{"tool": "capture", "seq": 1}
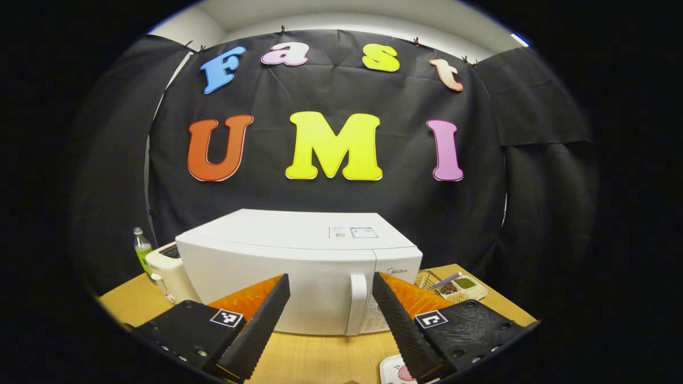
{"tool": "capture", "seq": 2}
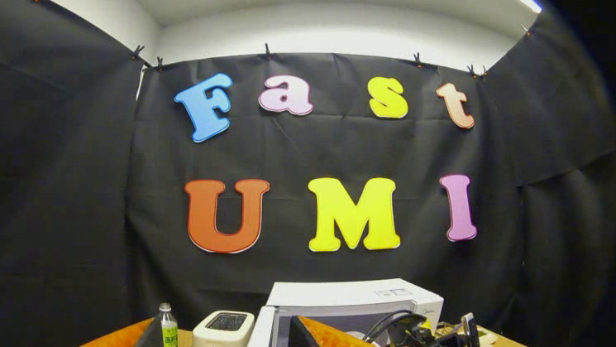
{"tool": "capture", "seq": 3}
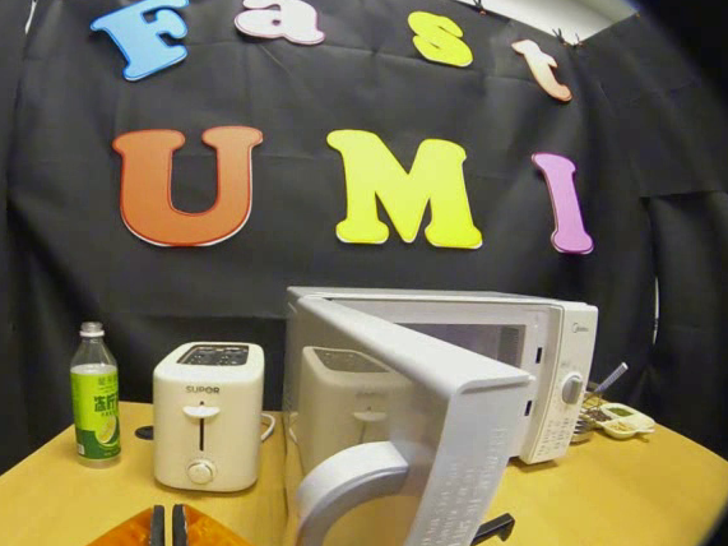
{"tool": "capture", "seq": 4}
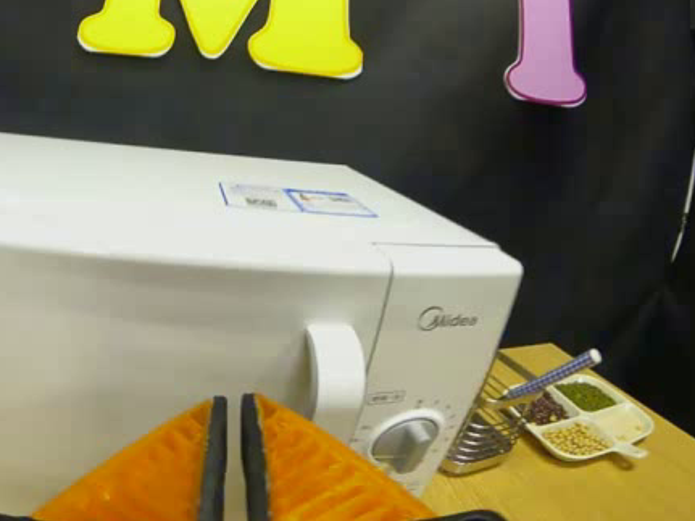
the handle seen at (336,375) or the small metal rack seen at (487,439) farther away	small metal rack
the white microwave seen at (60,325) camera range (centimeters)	16.4
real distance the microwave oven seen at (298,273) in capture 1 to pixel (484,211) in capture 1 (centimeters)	80.7
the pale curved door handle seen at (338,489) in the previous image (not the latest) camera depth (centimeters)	10.5
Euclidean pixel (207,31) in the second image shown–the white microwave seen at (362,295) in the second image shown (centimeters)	216.6
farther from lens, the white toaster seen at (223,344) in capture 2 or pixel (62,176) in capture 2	pixel (62,176) in capture 2
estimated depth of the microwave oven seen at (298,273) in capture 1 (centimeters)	20.9
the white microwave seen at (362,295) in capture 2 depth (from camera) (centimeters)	54.2
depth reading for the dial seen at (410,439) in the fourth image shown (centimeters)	23.9
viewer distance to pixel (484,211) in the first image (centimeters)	62.5
